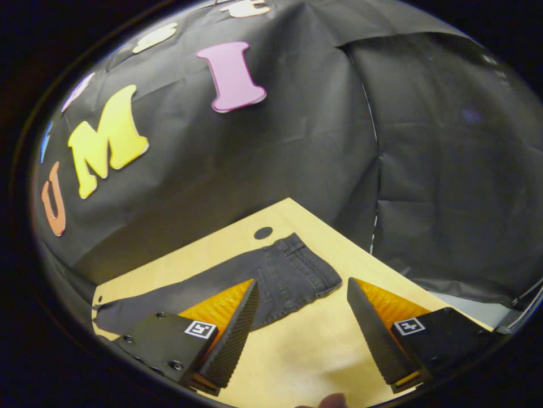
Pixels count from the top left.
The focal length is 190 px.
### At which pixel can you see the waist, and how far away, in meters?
(311,266), 0.287 metres

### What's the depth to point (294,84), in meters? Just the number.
0.429

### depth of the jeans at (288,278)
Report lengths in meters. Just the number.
0.282

